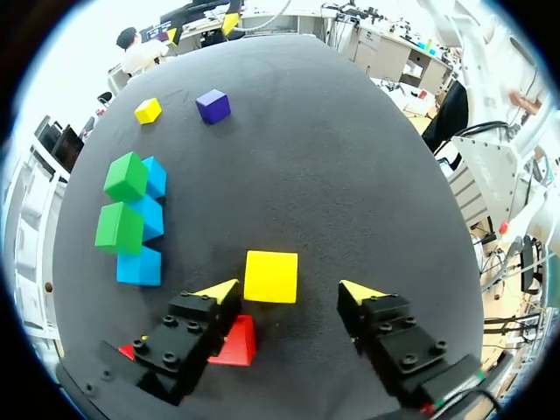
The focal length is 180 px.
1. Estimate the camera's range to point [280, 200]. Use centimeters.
Approx. 16 centimeters.
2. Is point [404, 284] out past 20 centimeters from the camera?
No.
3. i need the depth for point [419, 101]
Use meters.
Approx. 1.34 meters.
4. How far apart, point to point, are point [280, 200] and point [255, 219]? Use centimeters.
Approx. 3 centimeters.
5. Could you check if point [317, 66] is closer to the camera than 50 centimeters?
Yes.
